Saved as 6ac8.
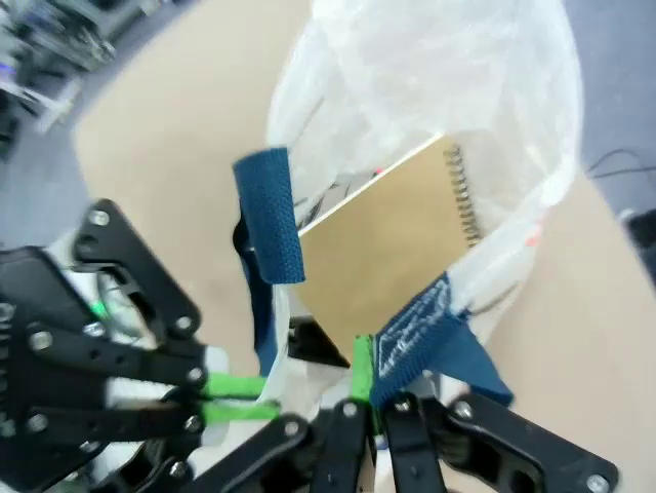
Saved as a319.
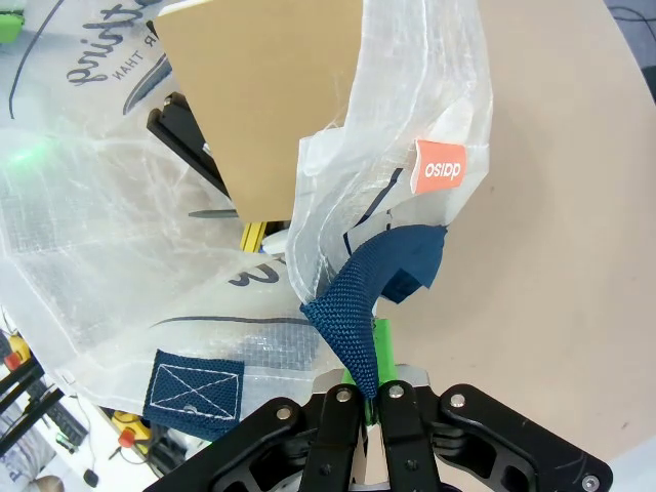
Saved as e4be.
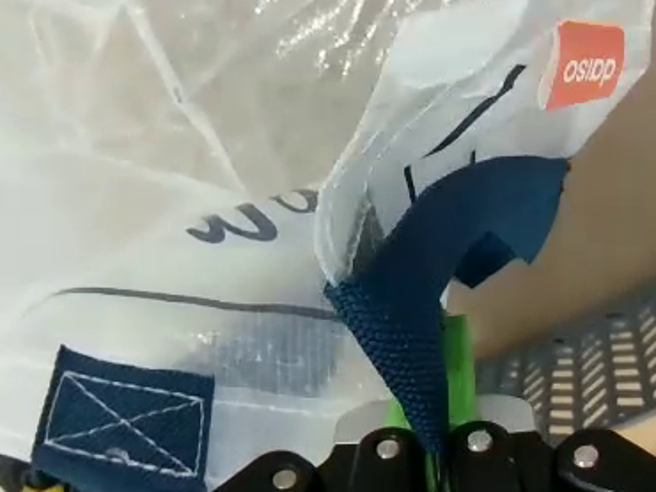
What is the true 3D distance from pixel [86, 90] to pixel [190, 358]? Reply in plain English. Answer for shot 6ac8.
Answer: Measured in 3D, the distance from pixel [86, 90] to pixel [190, 358] is 2.286 m.
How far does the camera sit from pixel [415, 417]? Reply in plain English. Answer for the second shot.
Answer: Measured from the camera, pixel [415, 417] is 0.090 m away.
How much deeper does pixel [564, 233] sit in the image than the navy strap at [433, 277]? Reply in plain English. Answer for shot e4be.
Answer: From the viewpoint, pixel [564, 233] is farther than the navy strap at [433, 277] by approximately 0.224 m.
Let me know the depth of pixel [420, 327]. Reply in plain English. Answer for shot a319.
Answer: The depth at pixel [420, 327] is 0.387 m.
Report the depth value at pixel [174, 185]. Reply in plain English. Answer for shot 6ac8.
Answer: Measured from the camera, pixel [174, 185] is 0.474 m away.
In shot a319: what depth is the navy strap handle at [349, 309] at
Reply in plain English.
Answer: Looking through the camera, the navy strap handle at [349, 309] is about 0.118 m away.
